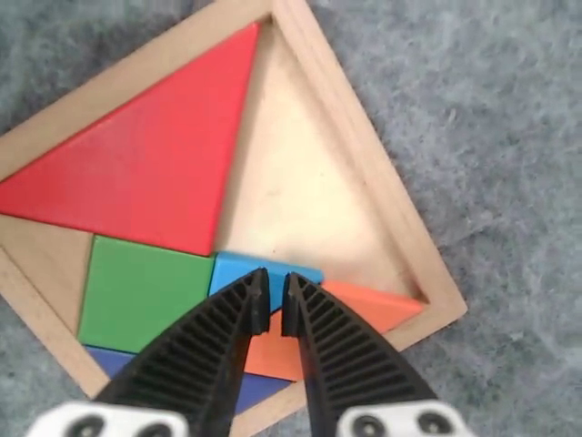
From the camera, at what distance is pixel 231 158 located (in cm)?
12.3

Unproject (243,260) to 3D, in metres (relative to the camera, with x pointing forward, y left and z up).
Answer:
(0.129, 0.018, -0.013)

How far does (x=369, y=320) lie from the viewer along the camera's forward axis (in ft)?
0.446

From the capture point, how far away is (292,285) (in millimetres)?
119

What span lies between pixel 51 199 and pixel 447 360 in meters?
0.142

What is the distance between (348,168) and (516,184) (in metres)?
0.059

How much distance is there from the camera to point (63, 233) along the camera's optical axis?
0.122 metres

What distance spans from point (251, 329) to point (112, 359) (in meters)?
0.050

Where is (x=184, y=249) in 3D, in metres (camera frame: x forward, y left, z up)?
(0.125, 0.035, -0.009)

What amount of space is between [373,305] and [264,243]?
1.62 inches

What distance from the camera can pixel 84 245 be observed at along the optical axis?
0.403ft

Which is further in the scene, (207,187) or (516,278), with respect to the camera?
(516,278)

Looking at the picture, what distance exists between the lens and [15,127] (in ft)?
0.401

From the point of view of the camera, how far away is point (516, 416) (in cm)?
15.9

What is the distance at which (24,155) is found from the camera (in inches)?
4.58

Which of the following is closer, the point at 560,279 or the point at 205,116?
the point at 205,116

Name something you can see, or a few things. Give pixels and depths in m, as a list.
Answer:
- square wooden tray [364, 155]: 0.126 m
- red triangle [155, 155]: 0.119 m
